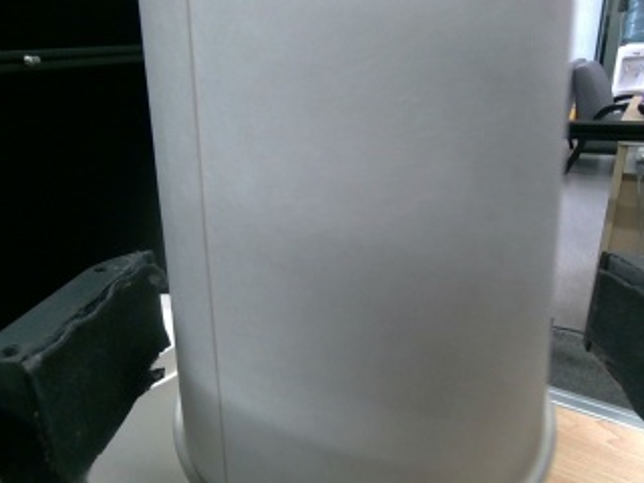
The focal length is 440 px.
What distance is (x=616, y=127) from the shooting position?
3.018ft

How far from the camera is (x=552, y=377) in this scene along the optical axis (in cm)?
138.1

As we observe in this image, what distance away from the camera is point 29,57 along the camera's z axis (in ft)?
2.861

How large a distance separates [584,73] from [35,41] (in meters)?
3.227

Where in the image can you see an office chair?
(592,95)

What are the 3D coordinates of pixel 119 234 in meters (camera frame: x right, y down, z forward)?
(-0.507, -0.018, 1.114)

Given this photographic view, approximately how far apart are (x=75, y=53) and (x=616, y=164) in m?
1.460

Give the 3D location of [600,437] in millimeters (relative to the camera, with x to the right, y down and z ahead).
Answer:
(259, 183, 395)

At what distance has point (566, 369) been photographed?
140.5 cm

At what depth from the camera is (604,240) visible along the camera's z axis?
1.389 m

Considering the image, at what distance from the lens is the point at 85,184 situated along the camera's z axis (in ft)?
3.352

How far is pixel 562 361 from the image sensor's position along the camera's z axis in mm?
1438

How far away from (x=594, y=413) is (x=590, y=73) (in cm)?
322.3

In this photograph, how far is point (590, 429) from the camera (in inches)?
15.88

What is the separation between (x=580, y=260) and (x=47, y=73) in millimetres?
2147
